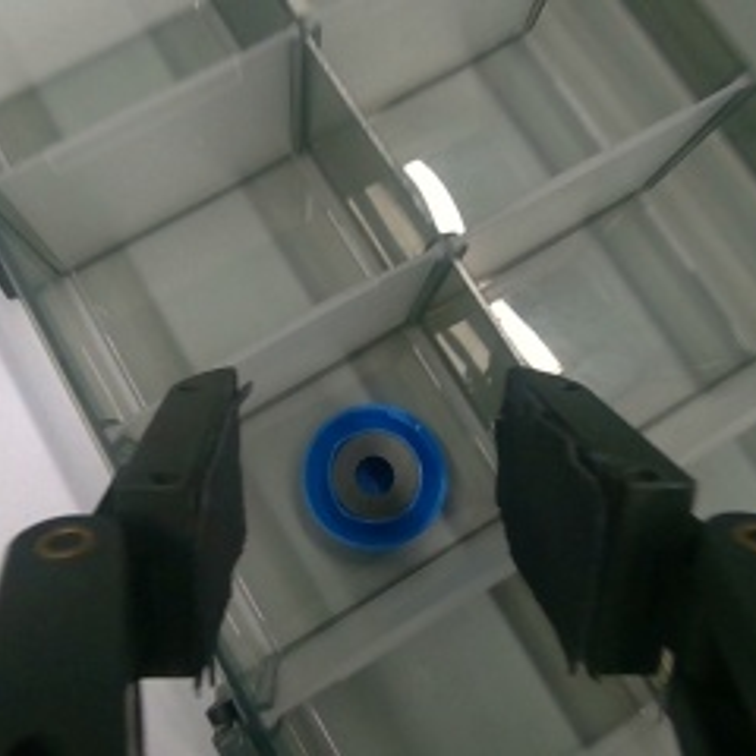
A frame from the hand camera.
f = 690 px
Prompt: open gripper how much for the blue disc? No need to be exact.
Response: 0.03 metres

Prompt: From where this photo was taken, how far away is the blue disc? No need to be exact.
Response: 0.14 metres

